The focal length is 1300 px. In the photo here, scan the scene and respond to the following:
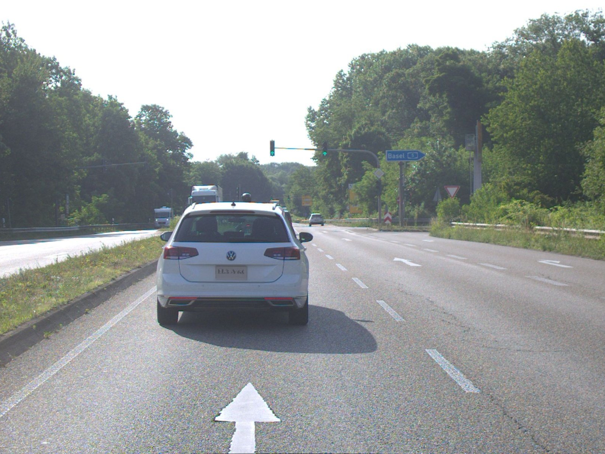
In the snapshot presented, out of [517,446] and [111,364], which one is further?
[111,364]

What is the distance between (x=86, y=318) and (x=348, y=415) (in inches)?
290

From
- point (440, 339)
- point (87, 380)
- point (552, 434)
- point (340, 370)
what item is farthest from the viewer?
point (440, 339)

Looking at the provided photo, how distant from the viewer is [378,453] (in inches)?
310

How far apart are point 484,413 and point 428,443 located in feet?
4.16

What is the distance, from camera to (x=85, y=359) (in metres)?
12.2

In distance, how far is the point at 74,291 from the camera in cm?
1790

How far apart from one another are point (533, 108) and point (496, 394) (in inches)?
2670

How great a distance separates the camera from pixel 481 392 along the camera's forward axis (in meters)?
10.4

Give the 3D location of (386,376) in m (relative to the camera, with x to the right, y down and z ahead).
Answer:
(0.73, 1.28, 11.24)

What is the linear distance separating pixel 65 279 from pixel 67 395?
10.8 metres

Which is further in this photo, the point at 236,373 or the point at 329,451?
the point at 236,373

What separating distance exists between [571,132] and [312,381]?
64.9 meters

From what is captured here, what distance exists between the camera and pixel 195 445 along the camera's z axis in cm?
812

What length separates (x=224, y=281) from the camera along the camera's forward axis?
13814 mm

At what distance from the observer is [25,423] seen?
8.73 metres

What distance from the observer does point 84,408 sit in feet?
31.5

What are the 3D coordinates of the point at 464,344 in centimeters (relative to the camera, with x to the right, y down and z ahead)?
(172, 124, 1372)

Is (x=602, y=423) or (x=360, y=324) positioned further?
(x=360, y=324)

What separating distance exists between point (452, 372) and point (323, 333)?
11.4ft

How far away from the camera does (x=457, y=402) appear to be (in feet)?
32.5

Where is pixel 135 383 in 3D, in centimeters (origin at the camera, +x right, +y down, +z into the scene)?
(-138, 129, 1067)

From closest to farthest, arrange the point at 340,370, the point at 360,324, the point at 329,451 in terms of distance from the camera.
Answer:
the point at 329,451
the point at 340,370
the point at 360,324
